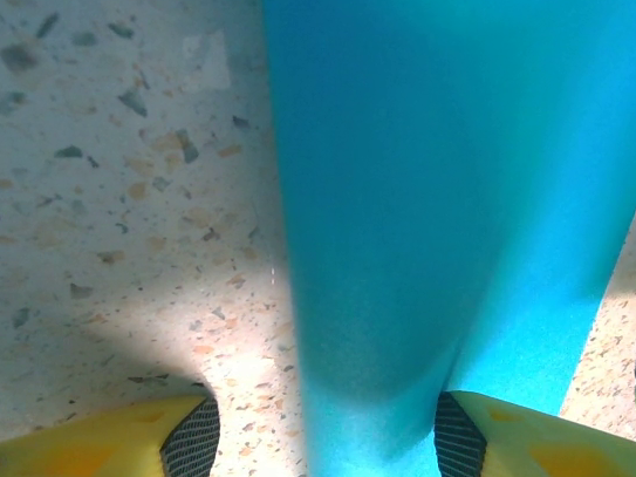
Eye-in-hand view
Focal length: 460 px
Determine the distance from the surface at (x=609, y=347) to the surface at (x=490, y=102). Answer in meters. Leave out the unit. 0.10
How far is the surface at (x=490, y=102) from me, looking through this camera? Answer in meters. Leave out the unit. 0.07
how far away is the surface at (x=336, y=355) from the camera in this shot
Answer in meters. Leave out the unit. 0.09
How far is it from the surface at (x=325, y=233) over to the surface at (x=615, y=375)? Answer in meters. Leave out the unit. 0.13
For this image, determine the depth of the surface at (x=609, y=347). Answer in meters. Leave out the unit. 0.14
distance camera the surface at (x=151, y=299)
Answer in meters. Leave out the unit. 0.07
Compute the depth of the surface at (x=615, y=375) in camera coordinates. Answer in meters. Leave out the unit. 0.15
